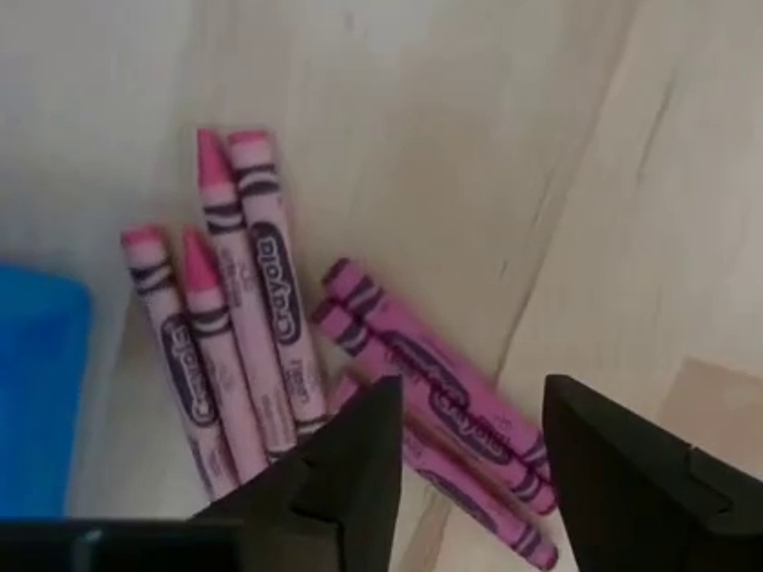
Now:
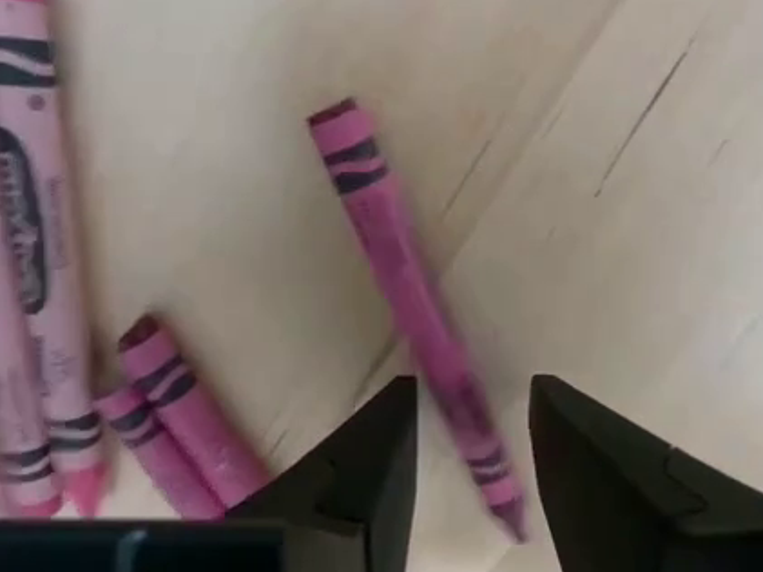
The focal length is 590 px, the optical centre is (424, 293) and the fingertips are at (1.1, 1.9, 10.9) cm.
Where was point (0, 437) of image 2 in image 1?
[270, 440]
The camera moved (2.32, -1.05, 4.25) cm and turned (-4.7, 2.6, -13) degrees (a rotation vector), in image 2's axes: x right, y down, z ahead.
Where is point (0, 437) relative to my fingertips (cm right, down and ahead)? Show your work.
Match in image 1: (270, 440)
Lens distortion: small
With the camera's turn undone = (270, 440) rotated by (4.7, -2.6, 13) degrees = (220, 350)
Parallax in x = 220 - 0 = 220 px
Pixels from centre = 220 - 424 = -204 px
Depth = (focal length * move right - pixels from centre * move ahead) / parallax = (590 * 2.32 - (-204) * 4.25) / 220 = (1368.8 - (-867)) / 220 = 2235.8 / 220 = 10.2 cm
Right of the camera = (x - centre x) * depth / focal length = (0 - 424) * 10.2 / 590 = -7.3 cm
Down from the camera = (y - centre y) * depth / focal length = (437 - 293) * 10.2 / 590 = 2.5 cm
Offset = (right, down, depth) - fingertips = (-7.3, 2.5, 10.2) - (1.1, 1.9, 10.9) = (-8.4, 0.6, -0.7) cm
Would closing now pinch that exact spot? no
